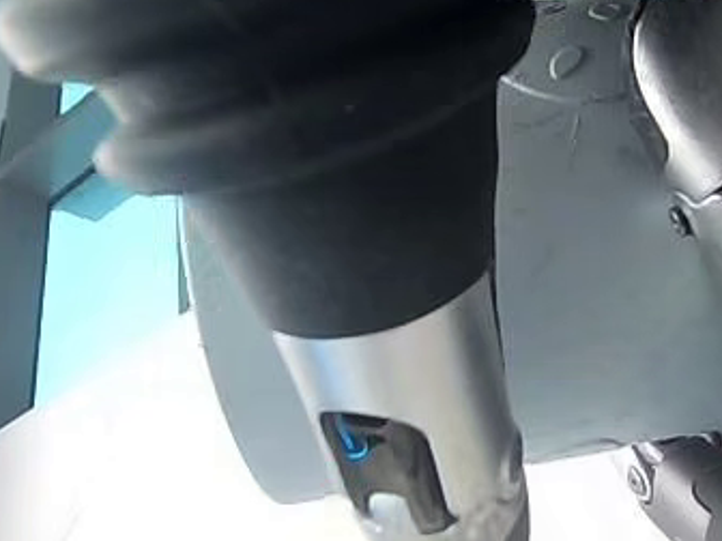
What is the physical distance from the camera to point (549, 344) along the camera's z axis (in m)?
0.103

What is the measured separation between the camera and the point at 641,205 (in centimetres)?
8.7

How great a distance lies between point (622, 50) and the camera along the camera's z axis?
9.2 cm

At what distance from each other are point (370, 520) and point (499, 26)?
0.059 meters

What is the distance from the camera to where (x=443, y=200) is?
0.065m

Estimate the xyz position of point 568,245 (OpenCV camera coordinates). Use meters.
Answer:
(0.031, -0.004, 0.093)

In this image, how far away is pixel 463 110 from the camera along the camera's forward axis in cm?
6.3

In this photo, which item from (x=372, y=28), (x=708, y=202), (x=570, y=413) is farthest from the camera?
(x=570, y=413)

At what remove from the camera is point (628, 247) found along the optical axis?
89 millimetres

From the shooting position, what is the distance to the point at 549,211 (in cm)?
9.2

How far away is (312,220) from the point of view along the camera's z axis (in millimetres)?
65

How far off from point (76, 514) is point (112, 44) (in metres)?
1.053

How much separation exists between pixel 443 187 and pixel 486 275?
0.043 ft

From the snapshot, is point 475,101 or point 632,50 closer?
point 475,101

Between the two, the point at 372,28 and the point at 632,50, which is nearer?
the point at 372,28

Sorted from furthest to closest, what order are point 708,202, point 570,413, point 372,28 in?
point 570,413, point 708,202, point 372,28

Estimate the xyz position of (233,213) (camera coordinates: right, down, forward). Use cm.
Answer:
(-1.2, -0.6, 6.5)

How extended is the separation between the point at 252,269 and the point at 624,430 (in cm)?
7.6

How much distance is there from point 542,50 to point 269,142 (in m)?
0.059

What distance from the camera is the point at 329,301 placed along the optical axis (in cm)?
6.9

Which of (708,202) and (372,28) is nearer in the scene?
(372,28)

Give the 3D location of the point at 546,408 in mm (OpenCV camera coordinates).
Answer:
(32, 23, 107)
